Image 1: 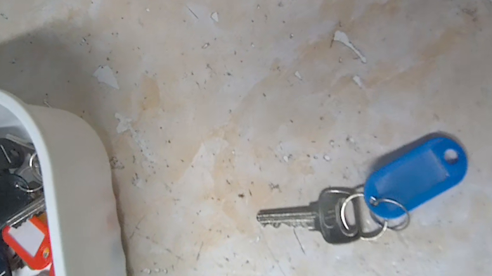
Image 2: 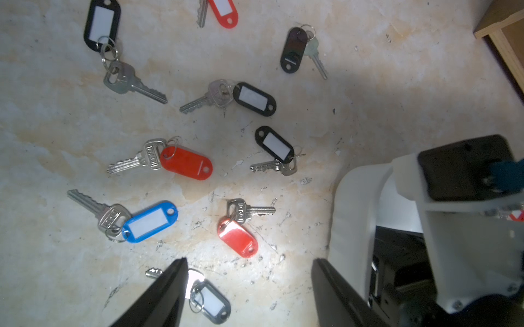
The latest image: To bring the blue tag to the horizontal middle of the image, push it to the right.
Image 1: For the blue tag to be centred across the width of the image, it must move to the left.
